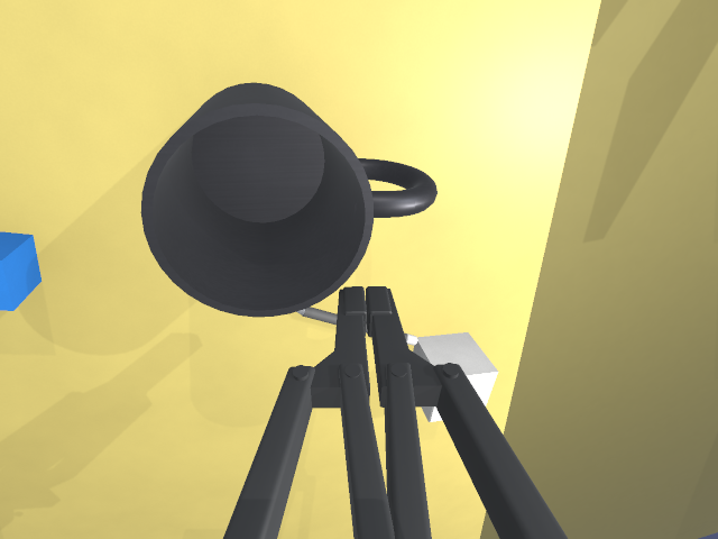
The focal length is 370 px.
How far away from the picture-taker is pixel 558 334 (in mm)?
1712

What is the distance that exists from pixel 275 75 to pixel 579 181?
141.5 centimetres

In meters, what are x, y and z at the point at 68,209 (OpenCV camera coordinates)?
(-0.143, -0.030, 0.172)

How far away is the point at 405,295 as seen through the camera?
0.252 m

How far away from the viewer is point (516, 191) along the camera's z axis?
0.762 ft

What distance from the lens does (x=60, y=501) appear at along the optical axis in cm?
27.1

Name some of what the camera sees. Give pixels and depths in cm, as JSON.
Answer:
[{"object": "cube", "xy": [462, 355], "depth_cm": 26.1}, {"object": "mug", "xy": [267, 203], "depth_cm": 19.2}]

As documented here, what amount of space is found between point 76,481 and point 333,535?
26.1 cm

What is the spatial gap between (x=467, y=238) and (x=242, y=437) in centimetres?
22.6

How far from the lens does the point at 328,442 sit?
1.027 feet

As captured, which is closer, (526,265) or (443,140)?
(443,140)

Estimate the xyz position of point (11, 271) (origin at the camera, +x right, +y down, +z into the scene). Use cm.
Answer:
(-16.0, 0.1, 15.9)

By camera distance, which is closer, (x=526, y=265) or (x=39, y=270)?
(x=39, y=270)

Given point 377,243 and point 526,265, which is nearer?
point 377,243

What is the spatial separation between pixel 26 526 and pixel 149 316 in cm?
23.4

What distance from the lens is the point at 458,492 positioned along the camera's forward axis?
411mm

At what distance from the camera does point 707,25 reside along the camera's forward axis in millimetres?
1146

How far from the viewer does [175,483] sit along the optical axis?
11.51 inches
